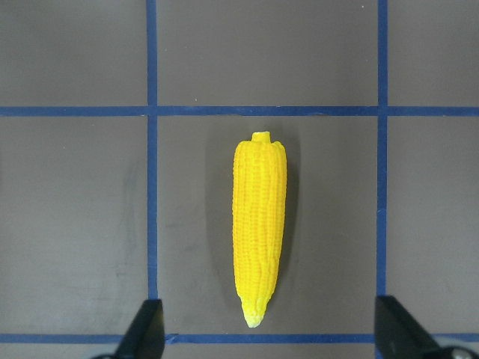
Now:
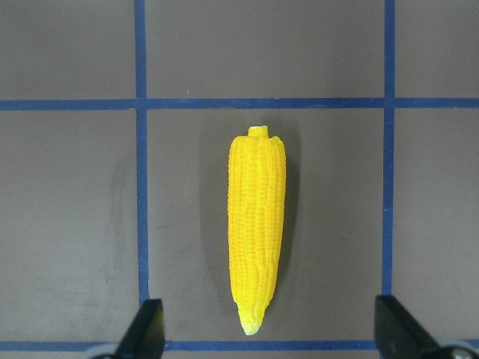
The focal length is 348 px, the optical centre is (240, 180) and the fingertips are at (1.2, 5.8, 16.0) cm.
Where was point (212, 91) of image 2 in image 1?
[219, 99]
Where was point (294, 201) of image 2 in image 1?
[294, 202]
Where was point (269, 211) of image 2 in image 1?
[271, 210]
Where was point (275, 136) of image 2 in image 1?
[277, 141]
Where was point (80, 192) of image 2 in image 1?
[93, 193]
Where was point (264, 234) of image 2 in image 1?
[266, 232]
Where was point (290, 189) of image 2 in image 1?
[290, 190]
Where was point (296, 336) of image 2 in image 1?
[296, 330]
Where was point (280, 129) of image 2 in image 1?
[281, 134]
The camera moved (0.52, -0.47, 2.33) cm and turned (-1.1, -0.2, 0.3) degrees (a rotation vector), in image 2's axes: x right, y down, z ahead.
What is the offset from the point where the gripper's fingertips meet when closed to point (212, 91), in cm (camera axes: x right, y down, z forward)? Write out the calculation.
In image 1: (219, 99)
Lens distortion: small
With the camera's turn undone = (219, 99) rotated by (1.1, 0.2, -0.3) degrees = (220, 92)
Disparity in x = 220 - 212 = 8 px, too small to triangulate
Depth by eye ≈ 32.7 cm
Right of the camera = (x - centre x) * depth / focal length = (212 - 240) * 32.7 / 348 = -2.6 cm
Down from the camera = (y - centre y) * depth / focal length = (91 - 180) * 32.7 / 348 = -8.4 cm
Offset = (right, down, depth) - fingertips = (-2.6, -8.4, 32.7) - (1.2, 5.8, 16.0) = (-3.8, -14.2, 16.7) cm
Between the fingers? no
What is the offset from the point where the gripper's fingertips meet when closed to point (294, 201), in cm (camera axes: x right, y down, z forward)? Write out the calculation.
In image 1: (294, 202)
Lens distortion: small
With the camera's turn undone = (294, 202) rotated by (1.1, 0.2, -0.3) degrees = (295, 195)
Disparity in y = 195 - 201 = -6 px, too small to triangulate
Depth by eye ≈ 33.3 cm
Right of the camera = (x - centre x) * depth / focal length = (294 - 240) * 33.3 / 348 = 5.2 cm
Down from the camera = (y - centre y) * depth / focal length = (201 - 180) * 33.3 / 348 = 2.0 cm
Offset = (right, down, depth) - fingertips = (5.2, 2.0, 33.3) - (1.2, 5.8, 16.0) = (4.0, -3.8, 17.3) cm
Between the fingers? no
